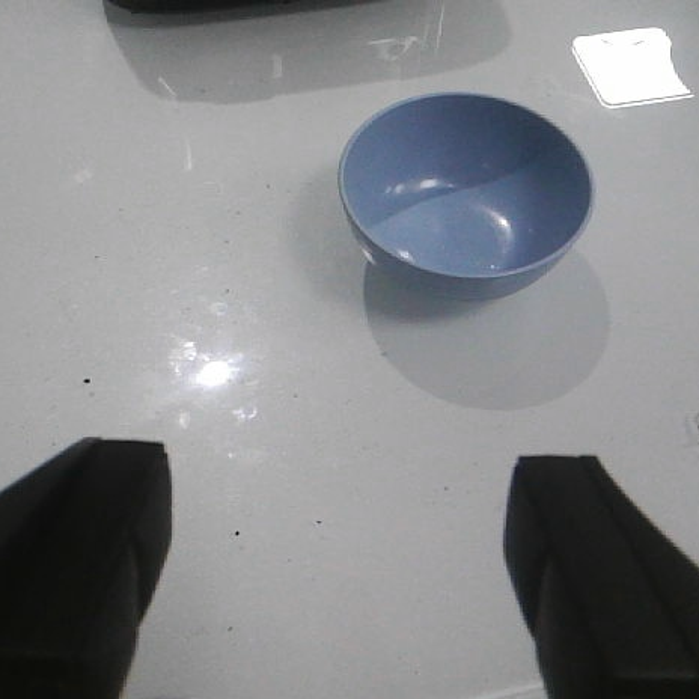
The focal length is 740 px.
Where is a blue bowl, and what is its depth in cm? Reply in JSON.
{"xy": [466, 192], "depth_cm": 45.4}
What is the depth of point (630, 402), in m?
0.38
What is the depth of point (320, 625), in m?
0.32
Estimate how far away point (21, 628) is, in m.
0.08
